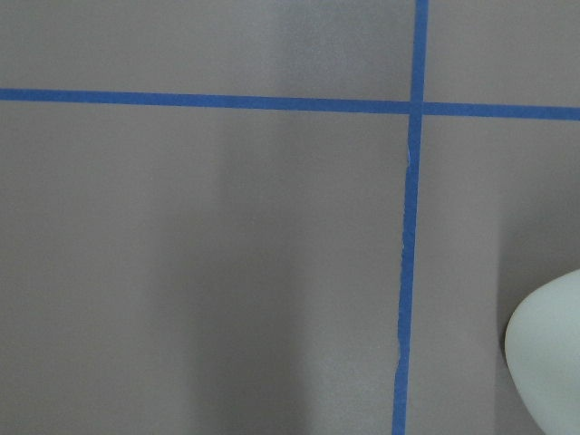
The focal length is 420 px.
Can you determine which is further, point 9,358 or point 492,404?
point 9,358

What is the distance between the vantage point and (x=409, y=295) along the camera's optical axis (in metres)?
0.327

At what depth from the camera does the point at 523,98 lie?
0.323m

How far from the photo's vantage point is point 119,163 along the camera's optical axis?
13.54 inches

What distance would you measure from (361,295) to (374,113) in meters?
0.144

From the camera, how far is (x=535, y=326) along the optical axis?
10.89 inches

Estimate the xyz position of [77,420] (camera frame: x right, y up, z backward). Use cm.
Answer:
(-17.6, -16.9, -34.4)

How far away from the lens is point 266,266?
13.19 inches

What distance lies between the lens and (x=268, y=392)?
33.3 centimetres

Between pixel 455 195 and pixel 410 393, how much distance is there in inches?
6.24

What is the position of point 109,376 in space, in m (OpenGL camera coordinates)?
(-0.149, -0.131, -0.342)

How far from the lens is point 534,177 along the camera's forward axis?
12.67 inches

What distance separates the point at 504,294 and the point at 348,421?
0.157 m

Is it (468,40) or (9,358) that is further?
(9,358)

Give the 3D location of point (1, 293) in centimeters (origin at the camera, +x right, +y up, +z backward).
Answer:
(-24.3, -6.5, -35.0)

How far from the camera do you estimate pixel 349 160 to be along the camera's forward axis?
33.2cm

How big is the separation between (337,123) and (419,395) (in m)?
0.222

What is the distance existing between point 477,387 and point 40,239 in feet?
1.214

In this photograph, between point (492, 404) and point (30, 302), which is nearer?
point (492, 404)

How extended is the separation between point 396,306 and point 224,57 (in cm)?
24.2

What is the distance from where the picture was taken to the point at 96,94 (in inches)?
13.60
